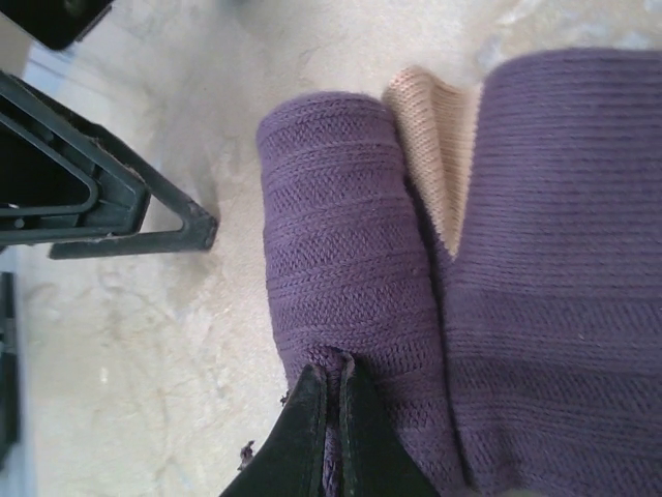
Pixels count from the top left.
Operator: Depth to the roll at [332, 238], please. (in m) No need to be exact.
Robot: 0.09 m
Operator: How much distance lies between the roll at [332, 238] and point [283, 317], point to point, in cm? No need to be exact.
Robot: 2 cm
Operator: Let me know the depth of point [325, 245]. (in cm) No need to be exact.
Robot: 9 cm
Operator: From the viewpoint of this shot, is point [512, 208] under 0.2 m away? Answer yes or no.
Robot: Yes
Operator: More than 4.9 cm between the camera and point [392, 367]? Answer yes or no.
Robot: Yes
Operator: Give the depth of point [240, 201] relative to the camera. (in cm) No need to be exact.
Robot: 18 cm
